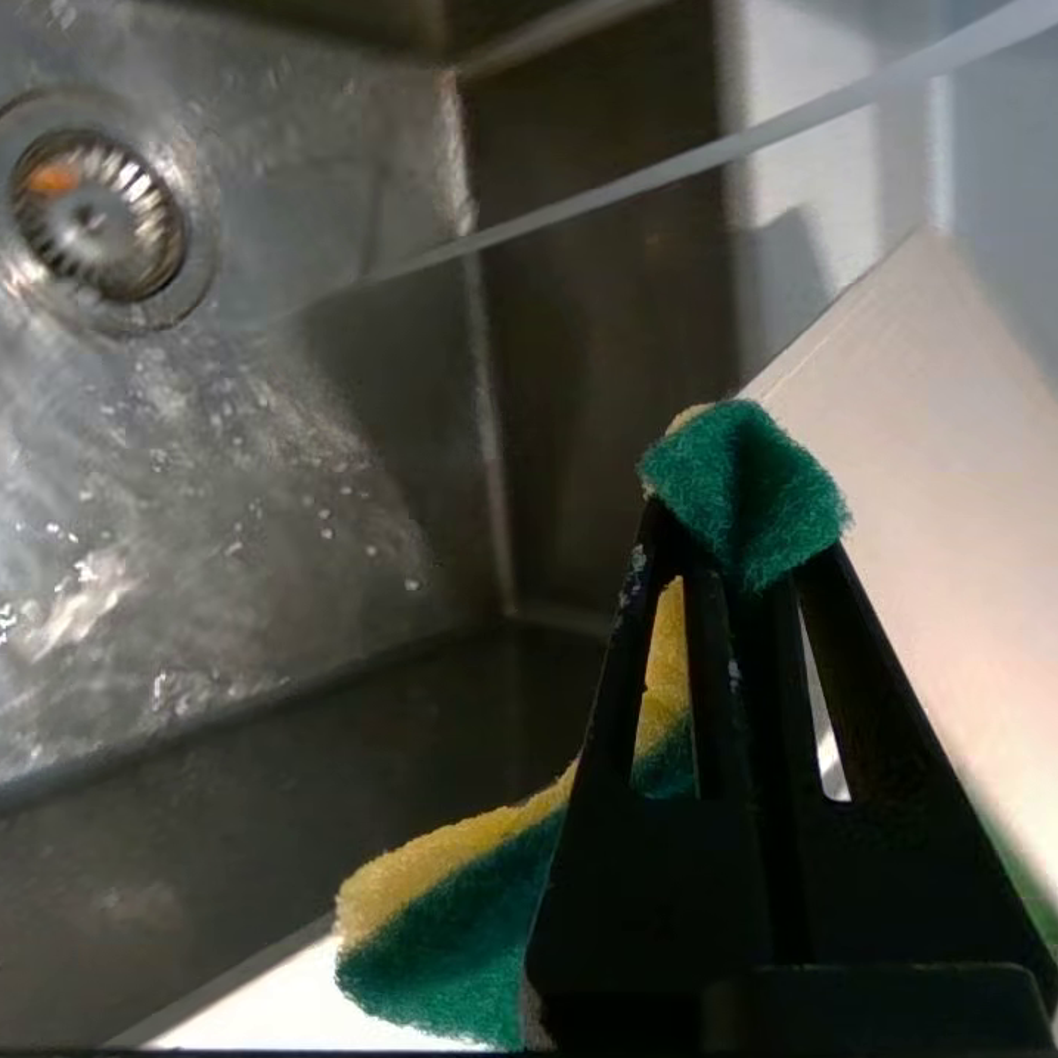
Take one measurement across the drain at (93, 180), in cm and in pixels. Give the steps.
Real size ~ 11.3 cm
Endpoints: (93, 92), (93, 325)
Apparent size = 325 - 92 = 233 px
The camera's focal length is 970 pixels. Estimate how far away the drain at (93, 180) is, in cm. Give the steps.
Depth = focal length * real size / apparent size = 970 * 11.3 / 233 = 47.0 cm
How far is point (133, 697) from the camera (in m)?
0.49
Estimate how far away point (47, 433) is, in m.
0.46
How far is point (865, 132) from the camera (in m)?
0.63
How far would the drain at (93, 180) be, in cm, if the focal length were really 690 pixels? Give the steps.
Depth = focal length * real size / apparent size = 690 * 11.3 / 233 = 33.5 cm
